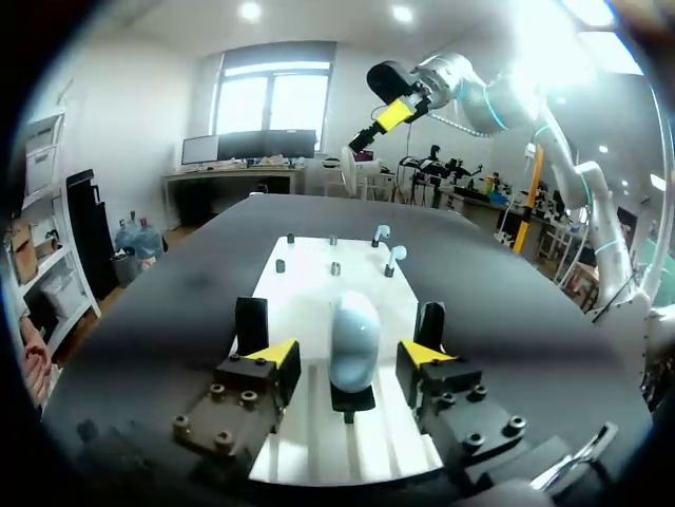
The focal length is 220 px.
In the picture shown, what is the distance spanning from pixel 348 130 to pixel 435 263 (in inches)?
103.30

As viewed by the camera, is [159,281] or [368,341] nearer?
[368,341]

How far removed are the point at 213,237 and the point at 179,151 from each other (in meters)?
2.890

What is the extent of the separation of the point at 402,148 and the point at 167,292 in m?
2.865

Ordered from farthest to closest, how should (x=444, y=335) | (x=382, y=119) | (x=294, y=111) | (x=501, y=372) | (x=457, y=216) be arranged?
(x=294, y=111)
(x=457, y=216)
(x=382, y=119)
(x=444, y=335)
(x=501, y=372)

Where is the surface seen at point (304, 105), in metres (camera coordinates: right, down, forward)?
(-0.542, -1.923, 2.272)

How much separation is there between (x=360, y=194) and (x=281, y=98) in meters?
1.972

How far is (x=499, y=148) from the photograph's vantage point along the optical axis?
2359 millimetres

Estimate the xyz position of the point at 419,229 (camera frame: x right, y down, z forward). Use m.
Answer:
(0.151, -0.060, 0.449)

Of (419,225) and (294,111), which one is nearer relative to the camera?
(419,225)

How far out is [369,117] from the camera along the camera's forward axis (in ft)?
7.664

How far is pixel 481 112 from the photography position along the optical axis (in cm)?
29.6

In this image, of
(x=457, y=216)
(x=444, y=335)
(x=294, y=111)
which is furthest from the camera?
(x=294, y=111)

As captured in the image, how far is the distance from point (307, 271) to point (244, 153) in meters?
2.518

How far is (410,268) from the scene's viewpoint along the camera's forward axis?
282mm

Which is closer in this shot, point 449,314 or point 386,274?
point 449,314

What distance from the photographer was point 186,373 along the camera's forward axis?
0.354 ft

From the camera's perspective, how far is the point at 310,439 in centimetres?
8.4

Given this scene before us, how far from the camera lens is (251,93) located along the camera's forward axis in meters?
2.118

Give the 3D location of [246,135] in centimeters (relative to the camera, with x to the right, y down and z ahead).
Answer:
(-115.2, -139.6, 206.3)

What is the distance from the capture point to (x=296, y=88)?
7.088 ft

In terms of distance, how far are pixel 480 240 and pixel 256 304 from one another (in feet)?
1.590

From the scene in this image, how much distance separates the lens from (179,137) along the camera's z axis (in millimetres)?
1911
